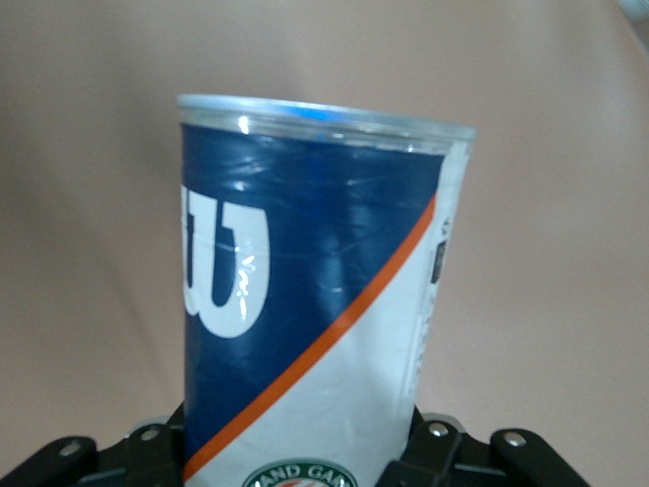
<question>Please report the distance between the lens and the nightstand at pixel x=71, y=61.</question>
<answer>No nightstand in view, so I can't say.</answer>
<question>Estimate depth: the surface at x=116, y=283.</question>
<answer>30.4 centimeters</answer>
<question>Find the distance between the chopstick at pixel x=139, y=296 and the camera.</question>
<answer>I can't spot any chopstick.</answer>
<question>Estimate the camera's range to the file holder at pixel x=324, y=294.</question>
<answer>I don't see any file holder in this image.</answer>
<question>Judging from the image, how far is the can at pixel x=313, y=304 from the surface at x=436, y=218?</question>
<answer>4.7 centimeters</answer>
<question>How far from the camera would you say the surface at x=430, y=351 is?</question>
<answer>31.0 centimeters</answer>
